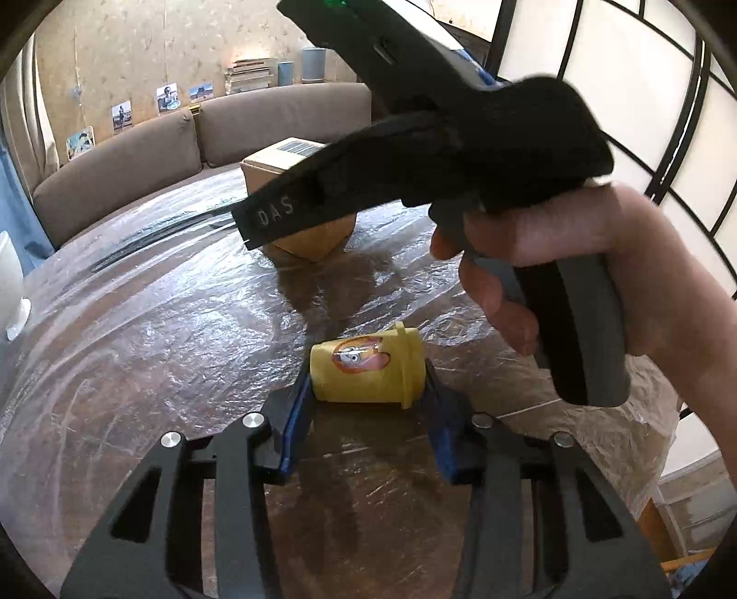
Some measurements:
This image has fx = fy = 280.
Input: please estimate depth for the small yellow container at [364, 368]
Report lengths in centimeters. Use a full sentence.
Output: The estimated depth of the small yellow container at [364, 368] from the camera is 9.8 centimetres.
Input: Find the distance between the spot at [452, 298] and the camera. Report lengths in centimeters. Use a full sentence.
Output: The spot at [452, 298] lies at roughly 14.4 centimetres from the camera.
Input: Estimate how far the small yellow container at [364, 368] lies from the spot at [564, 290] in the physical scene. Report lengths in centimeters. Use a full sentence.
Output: The spot at [564, 290] and the small yellow container at [364, 368] are 7.1 centimetres apart.
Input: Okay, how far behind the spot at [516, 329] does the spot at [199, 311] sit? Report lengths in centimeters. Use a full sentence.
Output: The spot at [199, 311] is farther from the camera than the spot at [516, 329] by 3.2 centimetres.
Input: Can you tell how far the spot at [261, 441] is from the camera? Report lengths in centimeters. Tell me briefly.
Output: The scene depth at the spot at [261, 441] is 7.0 centimetres.
